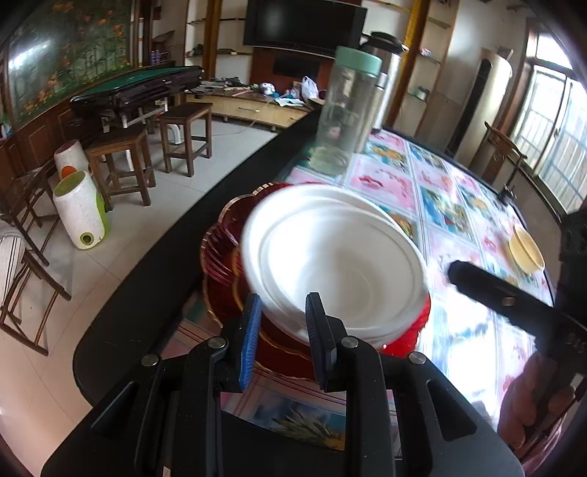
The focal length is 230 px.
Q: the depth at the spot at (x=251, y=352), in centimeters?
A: Close to 8.3 cm.
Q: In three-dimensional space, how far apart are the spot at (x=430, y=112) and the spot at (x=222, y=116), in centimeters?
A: roughly 226.2 cm
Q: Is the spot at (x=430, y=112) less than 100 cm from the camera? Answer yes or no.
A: No.
